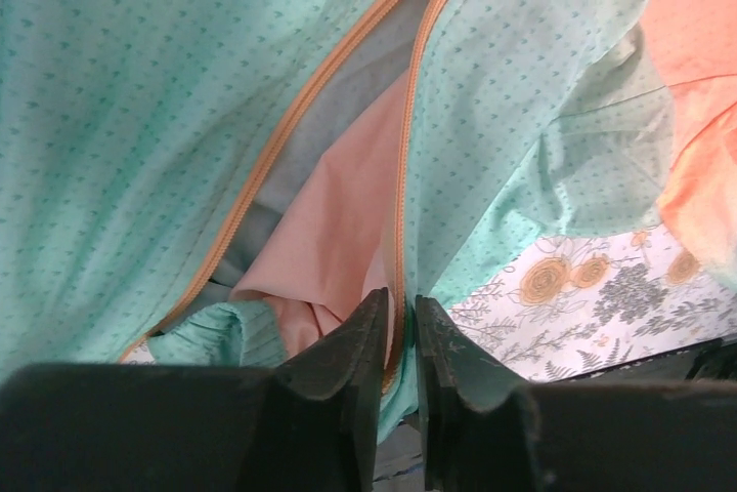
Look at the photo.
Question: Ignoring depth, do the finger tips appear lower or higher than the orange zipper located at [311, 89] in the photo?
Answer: Lower

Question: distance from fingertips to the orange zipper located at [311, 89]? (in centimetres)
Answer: 9.3 centimetres

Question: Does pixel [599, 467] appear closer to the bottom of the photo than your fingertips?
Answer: Yes

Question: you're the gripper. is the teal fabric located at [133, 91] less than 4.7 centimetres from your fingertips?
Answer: No

